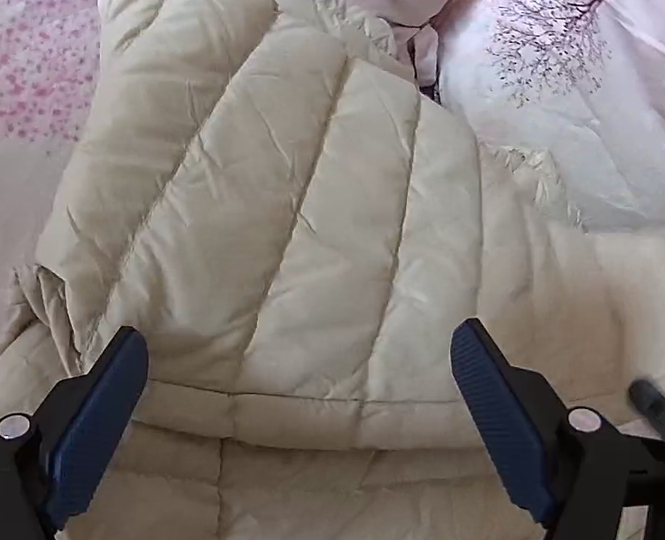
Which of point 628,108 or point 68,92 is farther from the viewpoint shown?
point 628,108

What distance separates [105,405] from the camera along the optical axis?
0.268ft

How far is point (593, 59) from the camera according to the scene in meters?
0.336

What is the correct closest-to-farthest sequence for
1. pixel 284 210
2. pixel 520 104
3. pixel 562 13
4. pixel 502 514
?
1. pixel 284 210
2. pixel 502 514
3. pixel 562 13
4. pixel 520 104

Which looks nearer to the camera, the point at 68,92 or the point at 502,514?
the point at 68,92

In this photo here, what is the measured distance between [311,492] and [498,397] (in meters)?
0.085

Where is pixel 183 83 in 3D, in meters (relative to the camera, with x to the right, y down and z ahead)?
(-0.048, -0.060, 0.136)

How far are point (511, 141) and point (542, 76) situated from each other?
0.069 m

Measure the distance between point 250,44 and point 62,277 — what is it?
0.111 metres

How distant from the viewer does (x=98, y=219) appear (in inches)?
4.41

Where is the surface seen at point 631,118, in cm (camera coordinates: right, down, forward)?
(29.8, -13.6, 36.7)

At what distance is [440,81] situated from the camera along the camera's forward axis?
1.241 feet

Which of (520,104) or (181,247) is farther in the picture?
(520,104)

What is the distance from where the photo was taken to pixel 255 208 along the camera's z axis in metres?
0.137

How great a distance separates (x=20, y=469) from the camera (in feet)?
0.193

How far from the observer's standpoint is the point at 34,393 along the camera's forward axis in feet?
0.323

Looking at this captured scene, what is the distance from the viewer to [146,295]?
4.43 inches

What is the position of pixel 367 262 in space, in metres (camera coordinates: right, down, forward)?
(0.011, -0.002, 0.150)

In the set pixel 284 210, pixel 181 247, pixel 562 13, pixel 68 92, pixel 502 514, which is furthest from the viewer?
pixel 562 13

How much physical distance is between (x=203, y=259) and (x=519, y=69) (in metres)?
0.350

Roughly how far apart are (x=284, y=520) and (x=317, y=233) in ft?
0.311

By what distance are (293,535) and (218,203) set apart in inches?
4.31

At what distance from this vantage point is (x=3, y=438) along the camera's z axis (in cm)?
6.3
